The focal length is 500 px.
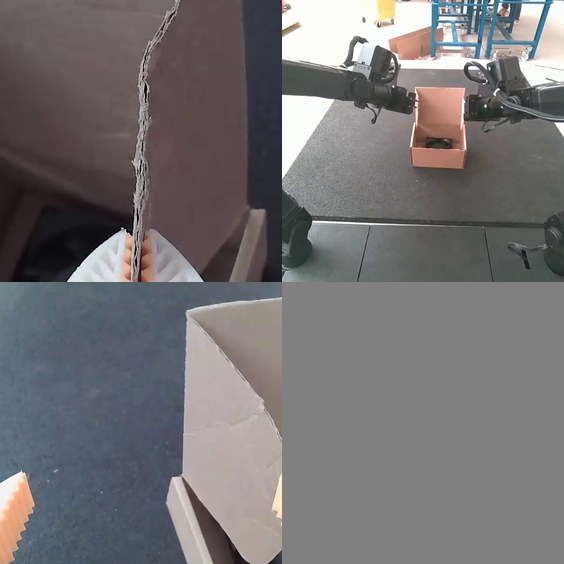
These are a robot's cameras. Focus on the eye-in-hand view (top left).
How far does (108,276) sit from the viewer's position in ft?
0.423

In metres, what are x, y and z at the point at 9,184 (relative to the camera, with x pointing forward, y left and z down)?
(0.320, 0.088, 0.029)

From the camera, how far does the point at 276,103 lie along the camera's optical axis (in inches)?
12.83

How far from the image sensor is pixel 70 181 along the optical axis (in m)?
0.279

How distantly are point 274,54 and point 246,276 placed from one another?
7.85 inches

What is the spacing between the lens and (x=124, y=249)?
14.0 cm

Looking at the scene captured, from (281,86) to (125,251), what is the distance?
0.750 feet

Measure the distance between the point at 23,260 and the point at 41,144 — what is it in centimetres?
9.0

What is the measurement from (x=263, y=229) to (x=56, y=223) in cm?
14.2

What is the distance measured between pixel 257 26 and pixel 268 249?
6.87 inches

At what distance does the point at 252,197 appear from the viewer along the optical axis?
0.979 ft

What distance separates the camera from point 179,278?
0.418 ft

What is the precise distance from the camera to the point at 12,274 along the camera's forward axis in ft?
0.998

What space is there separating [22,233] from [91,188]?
75mm

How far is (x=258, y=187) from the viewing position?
300 millimetres

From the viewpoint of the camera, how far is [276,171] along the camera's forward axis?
30.2 cm

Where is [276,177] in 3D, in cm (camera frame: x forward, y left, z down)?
(30.0, -8.6, 2.2)

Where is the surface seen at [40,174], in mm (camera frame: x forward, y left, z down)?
(287, 59, 20)
